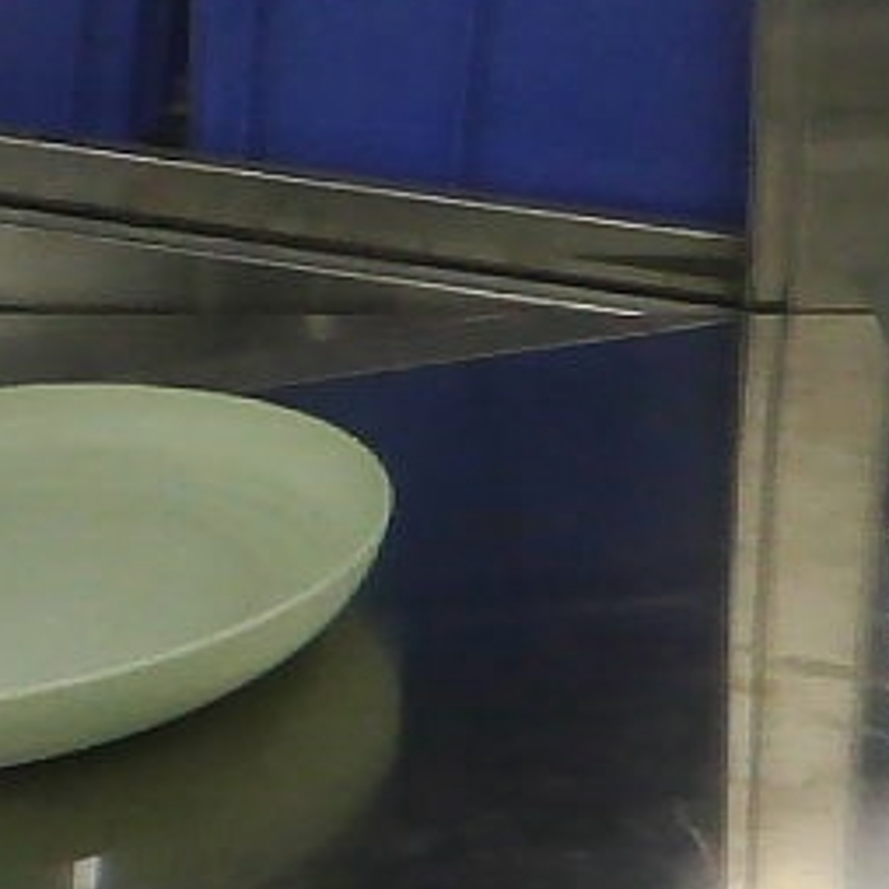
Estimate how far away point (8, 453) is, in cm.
54.0
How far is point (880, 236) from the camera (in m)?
0.722
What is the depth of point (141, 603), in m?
0.455
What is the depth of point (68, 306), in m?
0.764
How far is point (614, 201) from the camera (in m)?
0.801
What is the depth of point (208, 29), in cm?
79.8
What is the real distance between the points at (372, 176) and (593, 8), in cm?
12.6
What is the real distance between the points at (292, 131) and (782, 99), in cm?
23.9
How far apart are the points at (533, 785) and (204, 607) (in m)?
0.120
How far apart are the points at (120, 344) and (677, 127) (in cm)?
27.3
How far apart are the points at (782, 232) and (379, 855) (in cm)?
45.3
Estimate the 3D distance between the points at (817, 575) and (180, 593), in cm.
37.6
